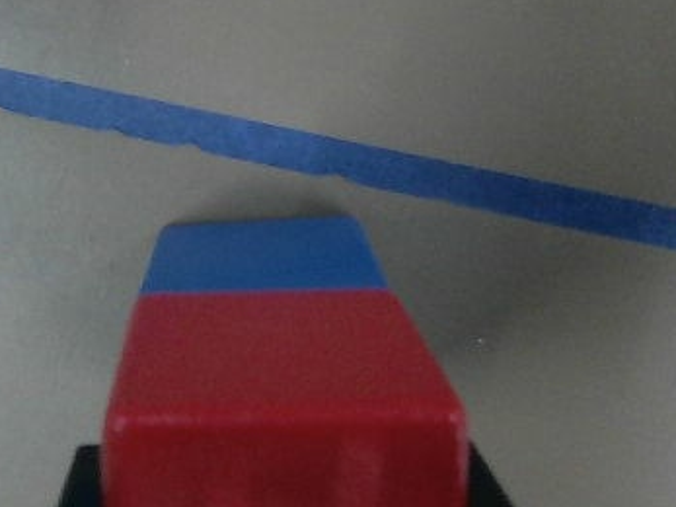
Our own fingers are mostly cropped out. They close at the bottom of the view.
Q1. What's the camera depth reading for the blue block at pixel 262,256? I need it in cm. Round it.
A1. 19 cm.

Q2. Gripper-to-blue block at pixel 262,256 alignment offset, please. I need it in cm. Round it.
A2. 0 cm left; 4 cm up.

Q3. What's the fingertip-to-target distance if the target is the red block at pixel 291,447? I need it in cm. Round it.
A3. 5 cm.

